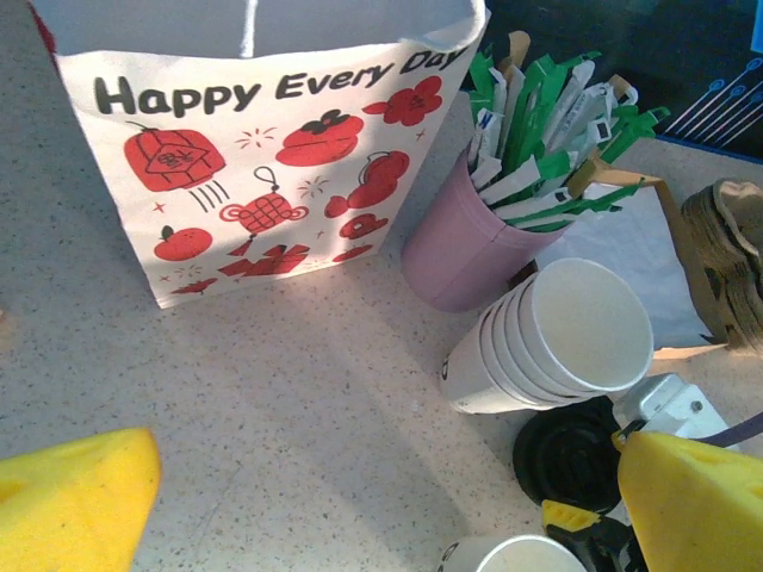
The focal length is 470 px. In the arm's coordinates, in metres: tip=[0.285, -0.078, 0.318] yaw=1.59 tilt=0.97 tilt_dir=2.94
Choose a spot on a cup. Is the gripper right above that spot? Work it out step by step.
Cup: pixel (528, 553)
Going straight down, the gripper lands at: (273, 500)
Error right in the picture ≈ 0.171 m
Error up in the picture ≈ -0.034 m
Picture right, in the arm's axes = (cos(yaw), sin(yaw)) = (cos(1.59), sin(1.59)) = (-0.019, 1.000)
Picture up, in the arm's axes = (-sin(yaw), cos(yaw)) = (-1.000, -0.019)
Move = error right * picture right + error up * picture up = 0.171 * (-0.019, 1.000) + (-0.034) * (-1.000, -0.019) = (0.031, 0.172) m
Goal = tip + move = (0.285, -0.078) + (0.031, 0.172) = (0.316, 0.094) m
Length of the move = sqrt(0.031^2 + 0.172^2) = 0.175 m
Lined up (within 0.02 m)? 0.175 >= 0.02, so no
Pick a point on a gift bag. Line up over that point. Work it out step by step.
Gift bag: pixel (260, 131)
Going straight down, the gripper lands at: (273, 500)
Error right in the picture ≈ -0.040 m
Error up in the picture ≈ 0.170 m
Picture right, in the arm's axes = (cos(yaw), sin(yaw)) = (cos(1.59), sin(1.59)) = (-0.019, 1.000)
Picture up, in the arm's axes = (-sin(yaw), cos(yaw)) = (-1.000, -0.019)
Move = error right * picture right + error up * picture up = -0.040 * (-0.019, 1.000) + 0.170 * (-1.000, -0.019) = (-0.169, -0.043) m
Goal = tip + move = (0.285, -0.078) + (-0.169, -0.043) = (0.116, -0.121) m
Length of the move = sqrt((-0.169)^2 + (-0.043)^2) = 0.174 m
Lined up before the move (within 0.02 m)? 0.174 >= 0.02, so no
